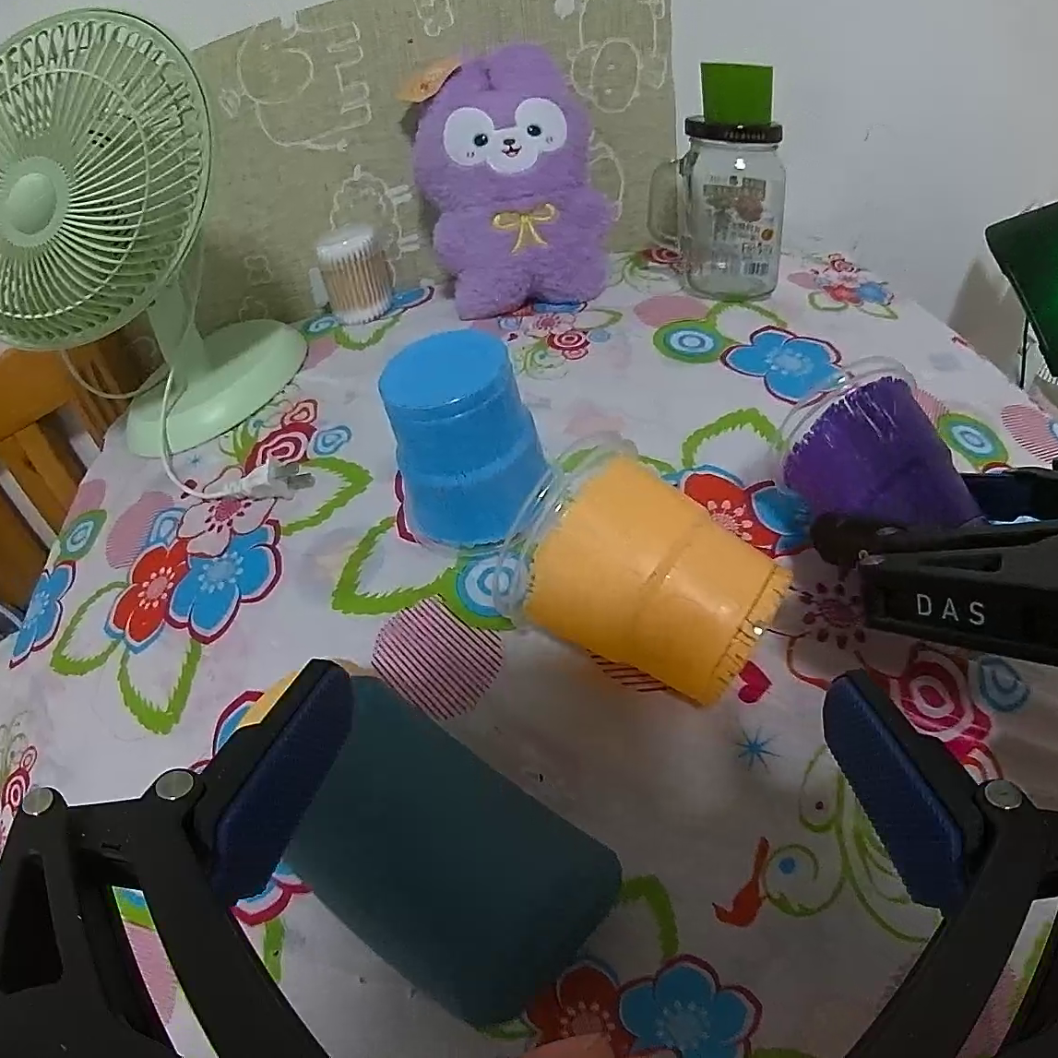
[request] Horizontally in the photo, is the path from the purple cup at <863, 452> to the orange cup at <617, 564> to the right or to the left?
[reply] left
[request] To reach the purple cup at <863, 452>, which way would the blue cup at <469, 456> need to slide across the image, right or left?
[reply] right
[request] Considering the gripper fingers open to 8 inches, is the orange cup at <617, 564> too wide to fit between them?
[reply] No.
[request] Would you say the blue cup at <469, 456> is wider than 5 inches?
[reply] No.
